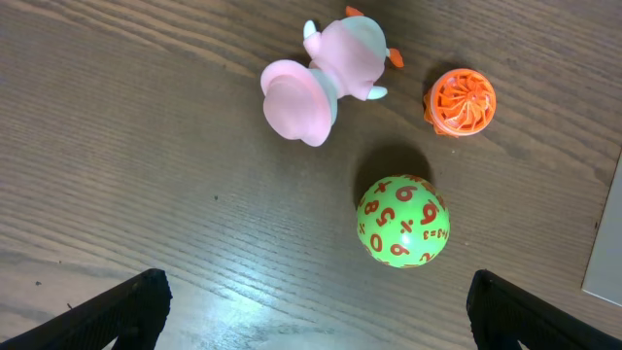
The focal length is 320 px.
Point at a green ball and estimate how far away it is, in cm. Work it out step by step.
Location: (402, 213)
Edges: (358, 221), (449, 221)
Size in the image = 449 - 358 = 91 px
Actual size ≈ 6.1 cm
Distance = focal length · actual size / size in the image = 320 · 6.1 / 91 = 21.5 cm
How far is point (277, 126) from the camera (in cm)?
22.5
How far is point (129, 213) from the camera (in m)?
0.256
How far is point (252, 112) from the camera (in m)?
0.261
